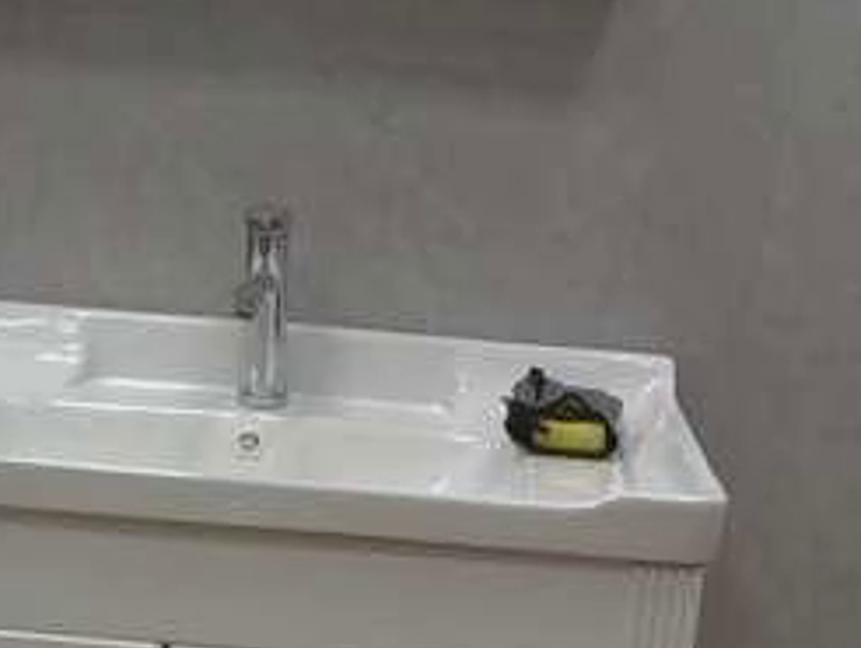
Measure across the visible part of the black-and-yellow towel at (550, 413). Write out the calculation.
True size ≈ 9.4 cm
Edges: (504, 408), (619, 421)
Size in pixels = √((619 - 504)² + (421 - 408)²) = 116 px
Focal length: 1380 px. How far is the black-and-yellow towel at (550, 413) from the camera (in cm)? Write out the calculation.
Distance = focal length × true size / size in pixels = 1380 × 9.4 / 116 = 111.8 cm
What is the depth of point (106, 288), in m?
1.246
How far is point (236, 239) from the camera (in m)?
1.232
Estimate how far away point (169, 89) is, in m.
1.200
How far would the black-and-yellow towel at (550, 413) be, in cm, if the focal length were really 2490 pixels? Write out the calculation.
Distance = focal length × true size / size in pixels = 2490 × 9.4 / 116 = 201.8 cm
